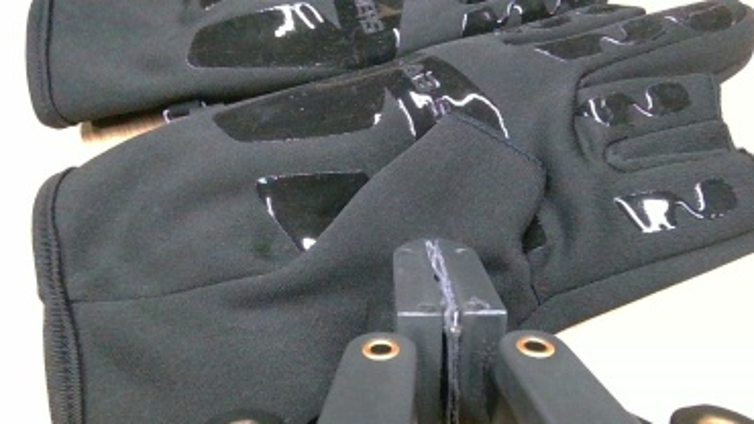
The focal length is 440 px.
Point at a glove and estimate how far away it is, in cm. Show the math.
Position in the image: (528, 143)
Edges: (48, 343), (717, 100)
Size in the image = sqrt((717 - 48)^2 + (343 - 100)^2) = 712 px
Actual size ≈ 20.0 cm
Distance = focal length * actual size / size in the image = 440 * 20.0 / 712 = 12.4 cm
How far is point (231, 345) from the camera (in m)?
0.113
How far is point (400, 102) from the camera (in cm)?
13.5
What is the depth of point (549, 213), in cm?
12.6
